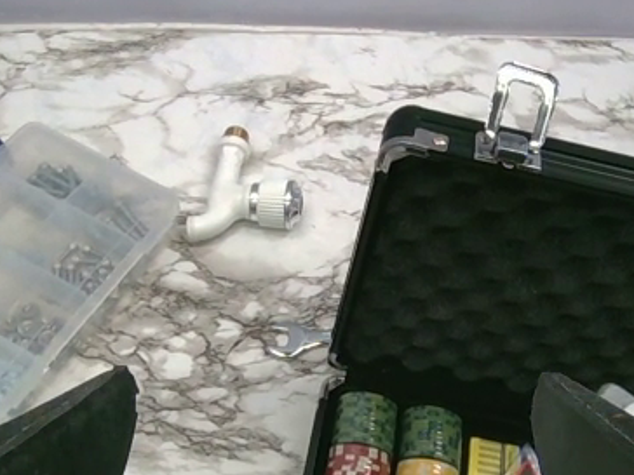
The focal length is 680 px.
the surface at (420, 169)-the surface at (478, 408) closer to camera: The surface at (420, 169)
sensor-to-surface at (263, 448) distance: 17.5 in
the surface at (427, 13) depth: 27.6 in
measured depth of the surface at (230, 347): 19.2 in
